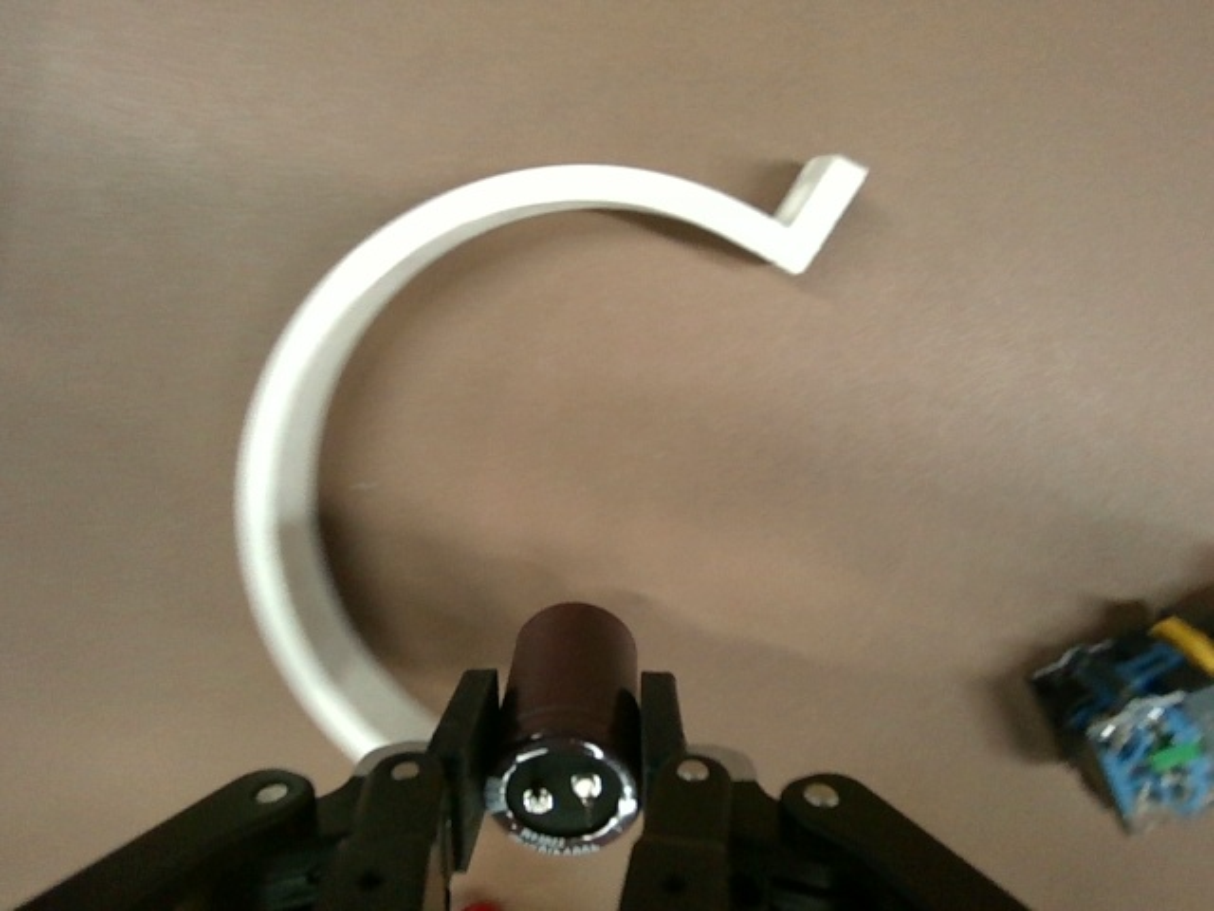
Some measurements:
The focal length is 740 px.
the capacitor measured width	25 mm
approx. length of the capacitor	50 mm
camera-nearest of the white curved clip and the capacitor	the capacitor
